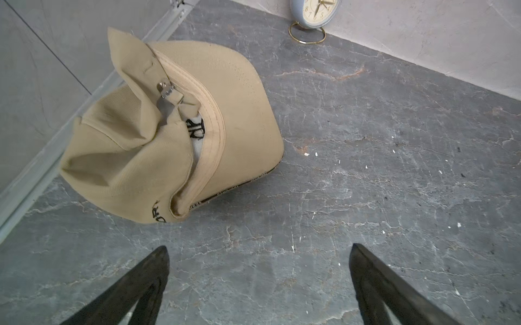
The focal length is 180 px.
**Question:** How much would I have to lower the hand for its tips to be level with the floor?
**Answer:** The drop is 0.111 m.

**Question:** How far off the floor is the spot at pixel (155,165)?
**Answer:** Its height is 0.039 m.

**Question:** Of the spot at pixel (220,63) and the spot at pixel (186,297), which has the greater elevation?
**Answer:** The spot at pixel (220,63) is higher.

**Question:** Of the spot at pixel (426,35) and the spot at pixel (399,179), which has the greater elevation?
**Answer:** The spot at pixel (426,35) is higher.

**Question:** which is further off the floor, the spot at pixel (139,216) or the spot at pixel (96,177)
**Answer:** The spot at pixel (96,177) is higher.

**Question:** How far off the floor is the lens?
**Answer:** It's 0.217 m up.

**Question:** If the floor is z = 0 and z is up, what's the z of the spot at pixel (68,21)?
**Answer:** It's 0.041 m up.

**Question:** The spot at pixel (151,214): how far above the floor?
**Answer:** It's 0.034 m up.

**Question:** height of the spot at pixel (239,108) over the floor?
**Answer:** It's 0.019 m up.

